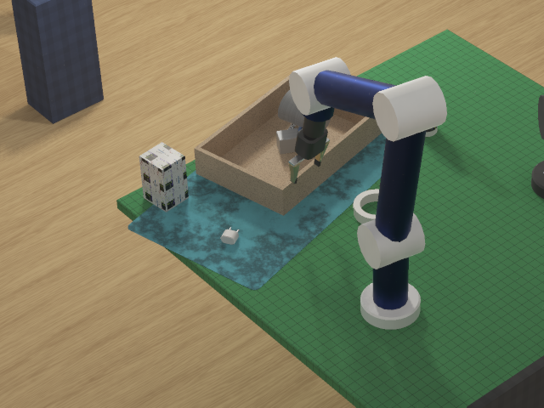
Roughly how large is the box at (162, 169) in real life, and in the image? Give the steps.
Actual span ≈ 15.2 cm
Endpoints: (160, 143), (167, 210)
Span in pixels = √((167 − 160)² + (210 − 143)²) = 67 px
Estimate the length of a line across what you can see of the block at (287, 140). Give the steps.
Actual span ≈ 5.2 cm
Endpoints: (286, 130), (290, 152)
Span in pixels = √((290 − 286)² + (152 − 130)²) = 22 px
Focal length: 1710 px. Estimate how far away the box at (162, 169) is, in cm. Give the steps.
Distance = focal length × actual span / span in pixels = 1710 × 15.2 / 67 = 387.9 cm
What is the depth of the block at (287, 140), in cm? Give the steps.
Distance = focal length × actual span / span in pixels = 1710 × 5.2 / 22 = 404.2 cm
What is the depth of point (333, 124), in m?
4.107
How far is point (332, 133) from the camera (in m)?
4.081
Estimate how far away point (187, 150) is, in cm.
504.6
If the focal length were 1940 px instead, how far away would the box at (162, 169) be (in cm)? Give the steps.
Distance = focal length × actual span / span in pixels = 1940 × 15.2 / 67 = 440.1 cm
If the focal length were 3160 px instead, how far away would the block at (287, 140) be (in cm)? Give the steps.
Distance = focal length × actual span / span in pixels = 3160 × 5.2 / 22 = 746.9 cm
